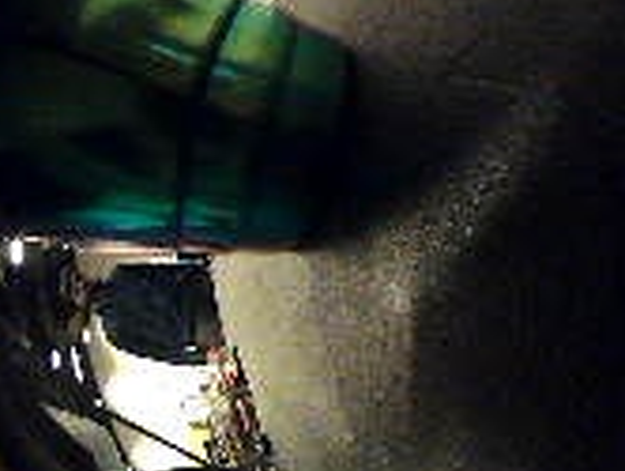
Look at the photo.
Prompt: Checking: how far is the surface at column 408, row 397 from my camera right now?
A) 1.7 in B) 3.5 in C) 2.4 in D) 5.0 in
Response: A) 1.7 in

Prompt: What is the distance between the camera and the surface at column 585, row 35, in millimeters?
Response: 17 mm.

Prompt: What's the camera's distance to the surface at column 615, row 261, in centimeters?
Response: 1.5 cm.

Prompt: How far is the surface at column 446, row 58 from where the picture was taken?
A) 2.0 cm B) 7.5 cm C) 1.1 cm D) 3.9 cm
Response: D) 3.9 cm

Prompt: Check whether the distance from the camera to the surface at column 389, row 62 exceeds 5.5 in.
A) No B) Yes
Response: A) No

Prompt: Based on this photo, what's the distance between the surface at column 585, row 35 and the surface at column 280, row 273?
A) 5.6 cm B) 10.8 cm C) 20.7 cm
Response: B) 10.8 cm

